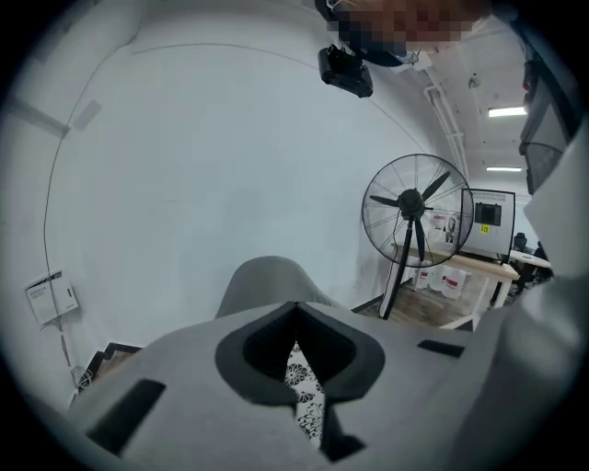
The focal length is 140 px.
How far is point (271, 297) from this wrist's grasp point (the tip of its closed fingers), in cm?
42.4

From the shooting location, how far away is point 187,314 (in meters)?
0.628

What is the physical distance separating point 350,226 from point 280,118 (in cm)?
88.6

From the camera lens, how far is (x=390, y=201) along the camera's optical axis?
869 mm

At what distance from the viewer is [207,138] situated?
0.557 m

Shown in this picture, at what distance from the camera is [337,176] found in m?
0.913

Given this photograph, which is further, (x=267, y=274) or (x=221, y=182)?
(x=221, y=182)

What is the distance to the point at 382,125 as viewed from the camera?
1.072m

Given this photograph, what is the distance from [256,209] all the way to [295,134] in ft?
1.726

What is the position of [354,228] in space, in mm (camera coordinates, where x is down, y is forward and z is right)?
(-51, 1047, 473)

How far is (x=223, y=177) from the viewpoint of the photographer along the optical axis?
632 millimetres

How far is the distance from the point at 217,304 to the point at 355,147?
1.473 meters

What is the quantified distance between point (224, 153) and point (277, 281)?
2.213 feet

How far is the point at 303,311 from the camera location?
0.094 metres

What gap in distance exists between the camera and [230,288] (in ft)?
1.367

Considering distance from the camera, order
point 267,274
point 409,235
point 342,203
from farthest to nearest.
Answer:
point 342,203 > point 409,235 > point 267,274

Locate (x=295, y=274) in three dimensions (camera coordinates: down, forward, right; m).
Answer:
(0.155, 0.531, 0.004)

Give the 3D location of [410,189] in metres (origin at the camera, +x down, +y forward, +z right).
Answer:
(-0.250, 0.618, 0.641)

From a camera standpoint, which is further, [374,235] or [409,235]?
[374,235]

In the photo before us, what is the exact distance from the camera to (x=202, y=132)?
537 mm

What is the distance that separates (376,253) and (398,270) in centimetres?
51.0

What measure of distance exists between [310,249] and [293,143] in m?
0.682

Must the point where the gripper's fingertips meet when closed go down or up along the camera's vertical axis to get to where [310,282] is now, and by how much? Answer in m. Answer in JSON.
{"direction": "down", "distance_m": 0.136}

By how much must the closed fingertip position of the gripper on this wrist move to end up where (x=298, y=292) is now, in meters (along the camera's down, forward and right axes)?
(0.171, 0.403, 0.006)

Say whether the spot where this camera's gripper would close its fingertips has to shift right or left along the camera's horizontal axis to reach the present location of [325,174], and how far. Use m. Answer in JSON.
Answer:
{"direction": "right", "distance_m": 0.195}

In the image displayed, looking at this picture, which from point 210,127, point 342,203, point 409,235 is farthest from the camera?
point 342,203

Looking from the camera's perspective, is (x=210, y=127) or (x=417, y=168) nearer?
(x=210, y=127)
